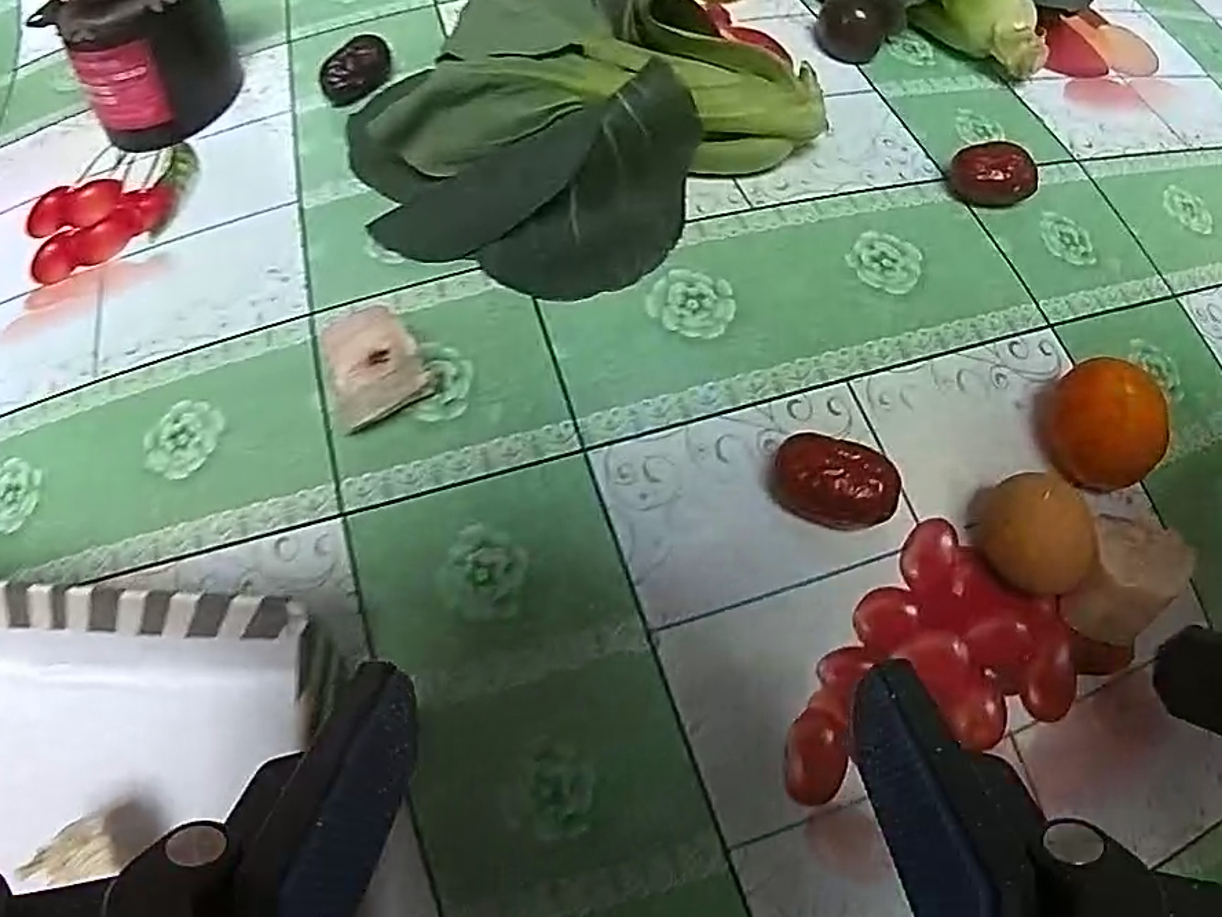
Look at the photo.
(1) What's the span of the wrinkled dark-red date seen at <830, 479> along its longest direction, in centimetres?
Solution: 2.9
